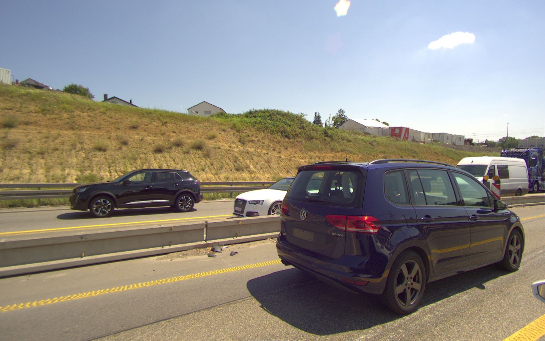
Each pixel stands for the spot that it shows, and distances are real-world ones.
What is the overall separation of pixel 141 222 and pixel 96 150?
1200 cm

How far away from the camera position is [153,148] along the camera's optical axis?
19.4 metres

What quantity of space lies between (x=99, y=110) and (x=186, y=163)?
8103 mm

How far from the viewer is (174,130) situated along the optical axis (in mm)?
22212

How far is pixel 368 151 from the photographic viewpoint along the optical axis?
3240 cm

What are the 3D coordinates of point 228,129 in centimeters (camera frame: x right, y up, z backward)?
(-427, 381, -2571)

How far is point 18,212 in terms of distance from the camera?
9.18 metres

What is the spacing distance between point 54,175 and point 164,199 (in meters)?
8.59

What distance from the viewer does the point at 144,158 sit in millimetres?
17984

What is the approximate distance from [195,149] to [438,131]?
201ft

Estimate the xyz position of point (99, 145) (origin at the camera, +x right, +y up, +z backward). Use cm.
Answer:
(-1087, 164, -1733)

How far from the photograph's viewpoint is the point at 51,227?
6965 mm

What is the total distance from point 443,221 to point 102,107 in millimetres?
23436

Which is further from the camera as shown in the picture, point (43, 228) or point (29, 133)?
point (29, 133)

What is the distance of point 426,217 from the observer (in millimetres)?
3247

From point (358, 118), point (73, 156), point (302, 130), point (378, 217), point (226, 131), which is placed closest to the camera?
point (378, 217)

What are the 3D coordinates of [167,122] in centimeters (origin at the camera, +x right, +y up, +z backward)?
(-876, 390, -2290)

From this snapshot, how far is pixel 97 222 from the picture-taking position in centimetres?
767

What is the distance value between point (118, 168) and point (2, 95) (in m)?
9.97

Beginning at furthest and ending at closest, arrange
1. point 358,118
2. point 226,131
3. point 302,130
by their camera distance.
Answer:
point 358,118 → point 302,130 → point 226,131

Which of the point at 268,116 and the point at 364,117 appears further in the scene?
the point at 364,117

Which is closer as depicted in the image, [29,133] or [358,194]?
[358,194]

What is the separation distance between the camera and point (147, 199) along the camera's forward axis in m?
9.56
